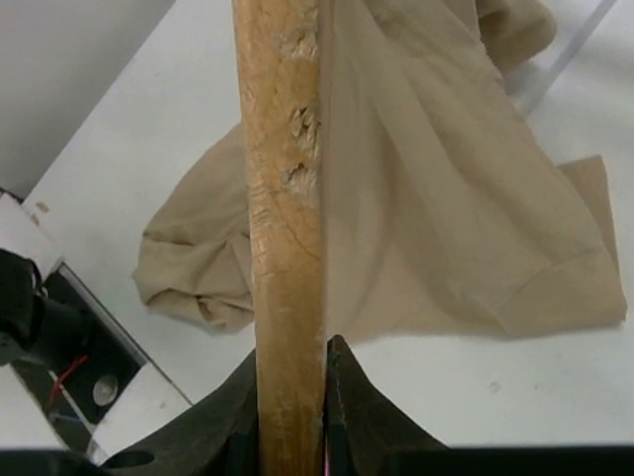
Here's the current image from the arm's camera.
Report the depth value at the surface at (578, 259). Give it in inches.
13.9 inches from the camera.
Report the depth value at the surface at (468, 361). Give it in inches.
15.7 inches from the camera.
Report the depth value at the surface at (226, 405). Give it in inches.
3.8 inches from the camera.
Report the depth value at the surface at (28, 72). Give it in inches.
30.0 inches from the camera.
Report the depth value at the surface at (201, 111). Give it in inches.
25.8 inches from the camera.
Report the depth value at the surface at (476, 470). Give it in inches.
1.3 inches from the camera.
